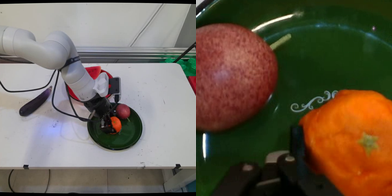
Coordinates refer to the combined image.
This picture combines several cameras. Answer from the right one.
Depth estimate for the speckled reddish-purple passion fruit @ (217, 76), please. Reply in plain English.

The distance between the lens and the speckled reddish-purple passion fruit @ (217, 76) is 18.5 centimeters.

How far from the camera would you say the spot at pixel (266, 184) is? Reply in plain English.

The camera's distance to the spot at pixel (266, 184) comes out to 13.2 centimeters.

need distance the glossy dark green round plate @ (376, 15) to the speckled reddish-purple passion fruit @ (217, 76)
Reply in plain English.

The distance from the glossy dark green round plate @ (376, 15) to the speckled reddish-purple passion fruit @ (217, 76) is 12.5 centimeters.

